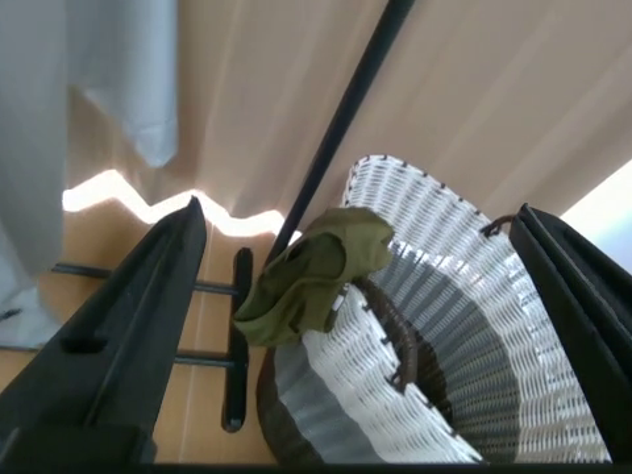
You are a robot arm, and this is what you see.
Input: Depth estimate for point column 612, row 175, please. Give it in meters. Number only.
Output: 0.877
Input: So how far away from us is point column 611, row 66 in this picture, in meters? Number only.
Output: 0.719
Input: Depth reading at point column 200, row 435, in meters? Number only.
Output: 0.693
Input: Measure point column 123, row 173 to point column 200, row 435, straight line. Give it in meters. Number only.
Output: 0.527
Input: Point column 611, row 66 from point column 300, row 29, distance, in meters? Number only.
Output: 0.542
